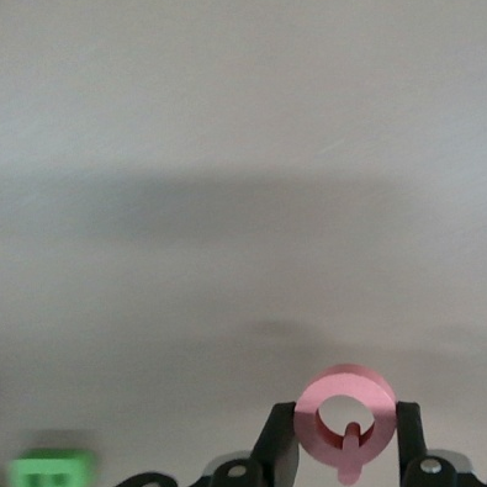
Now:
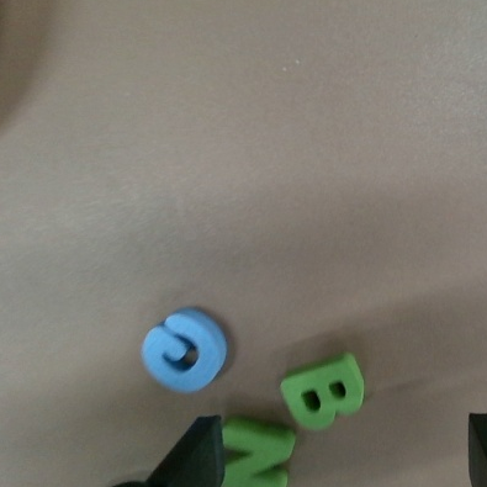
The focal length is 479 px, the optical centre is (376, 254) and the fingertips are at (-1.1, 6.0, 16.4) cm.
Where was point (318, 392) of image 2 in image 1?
[42, 478]
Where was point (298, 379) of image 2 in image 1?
[29, 462]
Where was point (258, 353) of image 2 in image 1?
[7, 427]
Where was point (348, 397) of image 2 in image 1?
out of view
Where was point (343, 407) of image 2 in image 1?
out of view
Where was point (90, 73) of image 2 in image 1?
out of view
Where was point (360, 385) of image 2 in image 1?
[83, 481]
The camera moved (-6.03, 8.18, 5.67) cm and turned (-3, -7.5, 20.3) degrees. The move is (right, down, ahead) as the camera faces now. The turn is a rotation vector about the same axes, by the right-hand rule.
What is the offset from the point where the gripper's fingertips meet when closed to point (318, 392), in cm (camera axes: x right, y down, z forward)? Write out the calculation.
Same point in image 1: (42, 478)
Lens distortion: small
Corrected for the turn = (42, 478) rotated by (3, 7.5, -20.3) degrees = (216, 517)
Disparity in y = 517 - 392 = 125 px
Pixels from centre = 517 - 254 = 263 px
Depth = (focal length · move down - pixels from centre · move ahead) / disparity = (479 · 8.18 - 263 · 5.67) / 125 = (3918.22 - 1491.21) / 125 = 2427.01 / 125 = 19.4 cm
Right of the camera = (x - centre x) · depth / focal length = (318 - 376) · 19.4 / 479 = -2.3 cm
Down from the camera = (y - centre y) · depth / focal length = (392 - 254) · 19.4 / 479 = 5.6 cm
From the fingertips = (right, down, depth) - fingertips = (-2.3, 5.6, 19.4) - (-1.1, 6.0, 16.4) = (-1.2, -0.4, 3.0) cm
If I closed now, would that point be between the fingertips? no
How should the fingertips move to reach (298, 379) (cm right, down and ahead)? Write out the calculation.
Same point in image 1: (29, 462)
Lens distortion: small
Corrected for the turn = (29, 462) rotated by (3, 7.5, -20.3) degrees = (201, 507)
Disparity in y = 507 - 379 = 128 px
Pixels from centre = 507 - 254 = 253 px
Depth = (focal length · move down - pixels from centre · move ahead) / disparity = (479 · 8.18 - 253 · 5.67) / 128 = (3918.22 - 1434.51) / 128 = 2483.71 / 128 = 19.4 cm
Right of the camera = (x - centre x) · depth / focal length = (298 - 376) · 19.4 / 479 = -3.2 cm
Down from the camera = (y - centre y) · depth / focal length = (379 - 254) · 19.4 / 479 = 5.1 cm
From the fingertips = (right, down, depth) - fingertips = (-3.2, 5.1, 19.4) - (-1.1, 6.0, 16.4) = (-2.1, -0.9, 3.0) cm
If I closed now, would that point be between the fingertips? no
